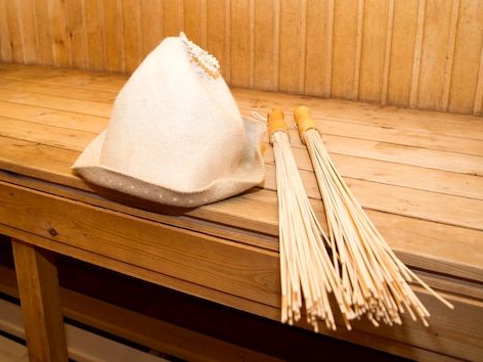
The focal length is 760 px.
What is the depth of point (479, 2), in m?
1.761
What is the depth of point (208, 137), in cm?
130.2
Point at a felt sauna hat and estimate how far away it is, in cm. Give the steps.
Position in the image: (175, 133)
Endpoints: (73, 166), (263, 123)
Apparent span = √((263 - 73)² + (166 - 123)²) = 195 px
Actual span ≈ 33.6 cm
Depth = focal length · actual span / apparent span = 760 · 33.6 / 195 = 131.0 cm
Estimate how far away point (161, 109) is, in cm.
130.6
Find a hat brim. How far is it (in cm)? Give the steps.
Position in the image: (174, 195)
Endpoints: (78, 173), (264, 171)
Apparent span = √((264 - 78)² + (173 - 171)²) = 186 px
Actual span ≈ 32.4 cm
Depth = focal length · actual span / apparent span = 760 · 32.4 / 186 = 132.4 cm
